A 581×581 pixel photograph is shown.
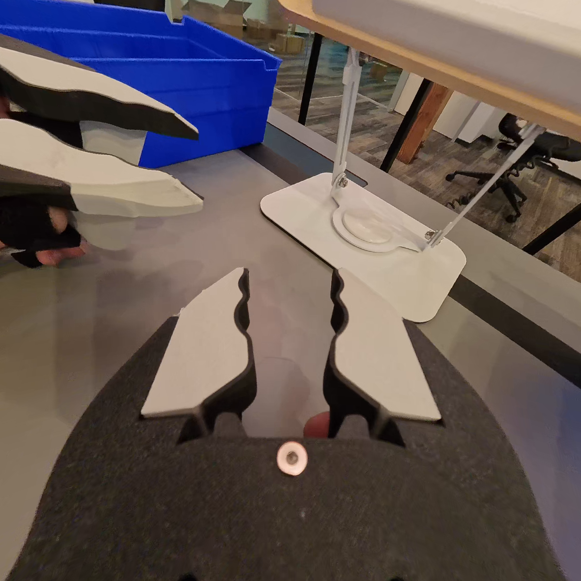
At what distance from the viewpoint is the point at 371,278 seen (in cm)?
24.6

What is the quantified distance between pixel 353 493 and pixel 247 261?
20.7 cm

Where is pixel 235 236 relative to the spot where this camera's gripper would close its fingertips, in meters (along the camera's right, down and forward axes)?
(-0.058, -0.046, 0.109)

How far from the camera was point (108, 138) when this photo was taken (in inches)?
6.20

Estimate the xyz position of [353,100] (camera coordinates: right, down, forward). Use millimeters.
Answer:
(61, -183, 234)

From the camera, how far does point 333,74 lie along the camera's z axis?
399.1 cm

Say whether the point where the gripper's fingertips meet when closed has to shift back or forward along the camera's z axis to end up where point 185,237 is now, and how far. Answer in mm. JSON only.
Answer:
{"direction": "forward", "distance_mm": 94}

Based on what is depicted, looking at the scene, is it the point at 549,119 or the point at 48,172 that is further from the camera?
the point at 549,119

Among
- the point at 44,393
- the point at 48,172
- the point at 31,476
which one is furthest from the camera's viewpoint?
the point at 44,393

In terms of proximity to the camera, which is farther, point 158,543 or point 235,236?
point 235,236

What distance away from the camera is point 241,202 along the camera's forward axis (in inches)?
11.36

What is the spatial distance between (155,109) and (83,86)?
0.034 meters

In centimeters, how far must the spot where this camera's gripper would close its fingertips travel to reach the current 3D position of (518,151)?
17.5

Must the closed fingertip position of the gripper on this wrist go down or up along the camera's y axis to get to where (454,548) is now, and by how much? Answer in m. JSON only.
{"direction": "down", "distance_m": 0.052}

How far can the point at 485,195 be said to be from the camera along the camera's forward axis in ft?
7.357

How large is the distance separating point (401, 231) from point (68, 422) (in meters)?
0.340

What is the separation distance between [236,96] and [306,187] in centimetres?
13.8

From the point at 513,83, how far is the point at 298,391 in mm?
222

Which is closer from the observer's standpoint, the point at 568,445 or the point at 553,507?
the point at 553,507

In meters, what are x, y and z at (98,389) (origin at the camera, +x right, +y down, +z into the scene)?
(-0.117, 0.060, 0.148)

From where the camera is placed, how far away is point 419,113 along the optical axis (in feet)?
6.733

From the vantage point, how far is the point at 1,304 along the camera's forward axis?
0.167 meters

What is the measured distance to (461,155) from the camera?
9.184ft

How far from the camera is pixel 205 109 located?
0.944 ft

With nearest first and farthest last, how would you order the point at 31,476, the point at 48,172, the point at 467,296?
the point at 48,172, the point at 31,476, the point at 467,296

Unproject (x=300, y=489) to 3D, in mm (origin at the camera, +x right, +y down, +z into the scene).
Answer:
(2, 37, 45)

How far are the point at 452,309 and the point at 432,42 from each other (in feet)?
0.693
